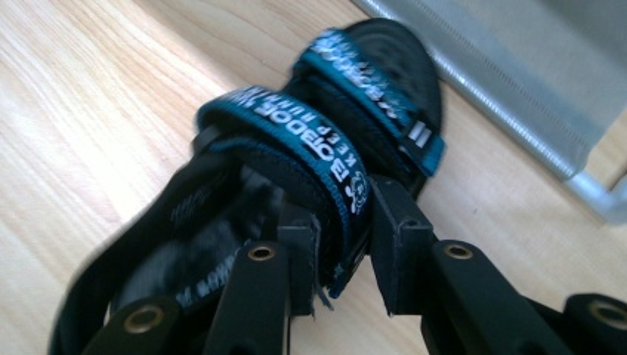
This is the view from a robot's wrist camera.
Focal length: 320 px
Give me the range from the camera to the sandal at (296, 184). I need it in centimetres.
8.7 centimetres or so.
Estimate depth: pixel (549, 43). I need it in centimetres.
It's roughly 18.9 centimetres from the lens.
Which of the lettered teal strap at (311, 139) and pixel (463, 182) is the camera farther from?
The farther one is pixel (463, 182).
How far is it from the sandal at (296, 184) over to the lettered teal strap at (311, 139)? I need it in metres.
My estimate is 0.013 metres.
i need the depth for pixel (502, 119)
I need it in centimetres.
About 17.5 centimetres.
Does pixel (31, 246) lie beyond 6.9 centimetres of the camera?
Yes.
